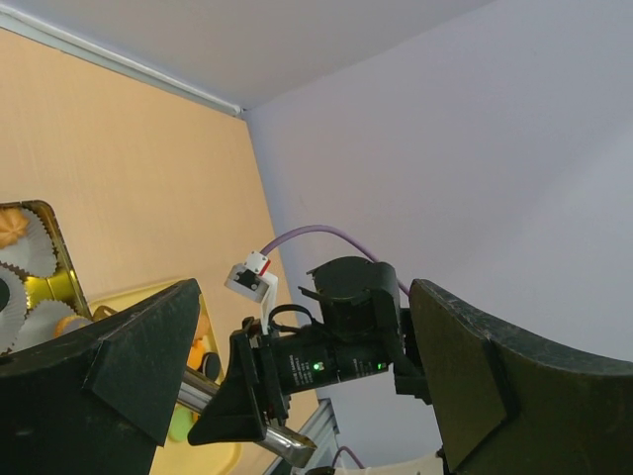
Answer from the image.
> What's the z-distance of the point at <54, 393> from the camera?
0.068 m
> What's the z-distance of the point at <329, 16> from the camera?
0.663 m
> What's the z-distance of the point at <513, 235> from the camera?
0.768 m
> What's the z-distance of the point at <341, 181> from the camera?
0.888 m
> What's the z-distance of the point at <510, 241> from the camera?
0.771 m
